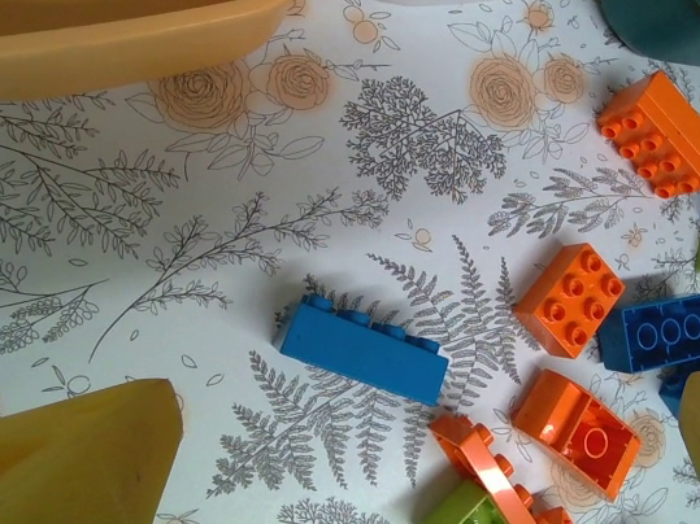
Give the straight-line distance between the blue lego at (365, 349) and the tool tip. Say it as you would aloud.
Ten centimetres.

